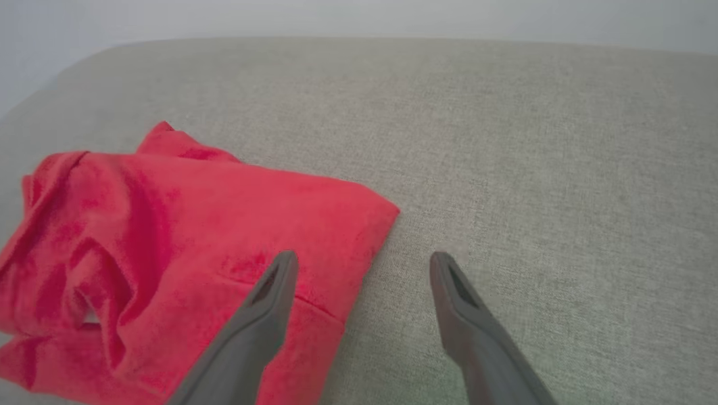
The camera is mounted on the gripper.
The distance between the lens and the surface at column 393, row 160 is 22.7 cm.
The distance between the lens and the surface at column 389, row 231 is 18.4 cm.
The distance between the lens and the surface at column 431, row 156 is 22.3 cm.
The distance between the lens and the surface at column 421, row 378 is 14.4 cm.
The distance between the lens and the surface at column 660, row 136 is 20.4 cm.
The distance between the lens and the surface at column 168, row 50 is 46.9 cm.
